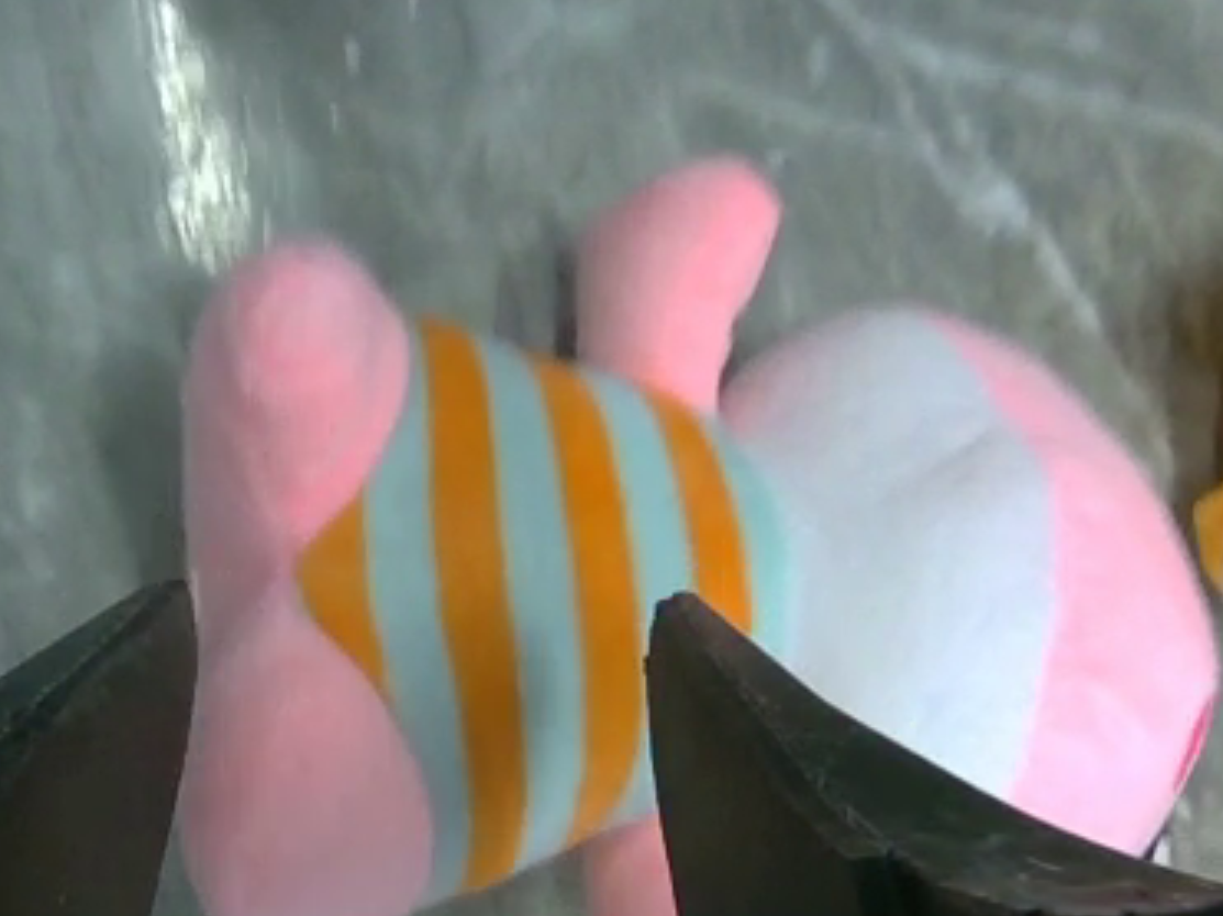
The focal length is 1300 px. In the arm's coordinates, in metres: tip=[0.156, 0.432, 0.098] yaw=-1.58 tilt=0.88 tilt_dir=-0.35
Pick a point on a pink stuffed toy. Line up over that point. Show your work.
Pink stuffed toy: pixel (446, 522)
Going straight down, the gripper lands at: (370, 595)
Error right in the picture: about 0.012 m
Error up in the picture: about 0.009 m
Picture right, in the arm's axes = (cos(yaw), sin(yaw)) = (cos(-1.58), sin(-1.58)) = (-0.009, -1.000)
Picture up, in the arm's axes = (-sin(yaw), cos(yaw)) = (1.000, -0.009)
Move = error right * picture right + error up * picture up = 0.012 * (-0.009, -1.000) + 0.009 * (1.000, -0.009) = (0.009, -0.012) m
Goal = tip + move = (0.156, 0.432) + (0.009, -0.012) = (0.165, 0.420) m
Distance to move = sqrt(0.009^2 + (-0.012)^2) = 0.015 m
Lined up to begin with (within 0.02 m)? 0.015 < 0.02, so yes
